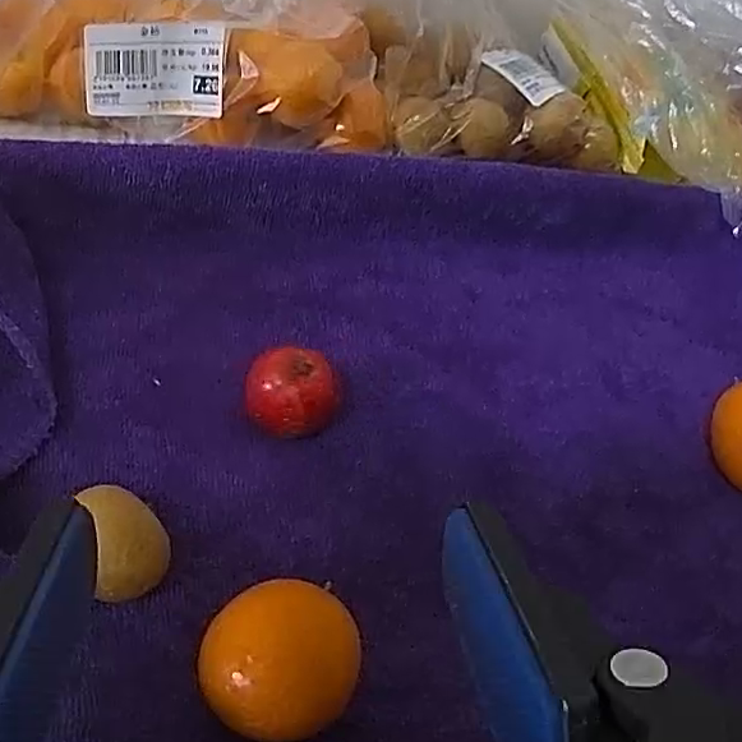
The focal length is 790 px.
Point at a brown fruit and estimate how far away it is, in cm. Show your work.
Location: (125, 542)
Opposite edges: (115, 487), (139, 598)
Span in pixels = √((139 − 115)² + (598 − 487)²) = 114 px
True span ≈ 2.4 cm
Depth = focal length × true span / span in pixels = 790 × 2.4 / 114 = 16.6 cm
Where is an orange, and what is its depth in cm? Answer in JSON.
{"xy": [279, 659], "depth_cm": 13.6}
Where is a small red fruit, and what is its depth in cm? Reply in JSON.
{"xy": [291, 391], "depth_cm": 19.8}
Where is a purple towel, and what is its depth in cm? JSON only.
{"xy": [477, 273], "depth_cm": 27.0}
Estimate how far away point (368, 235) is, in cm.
26.5
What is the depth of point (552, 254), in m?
0.28
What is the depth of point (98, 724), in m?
0.14
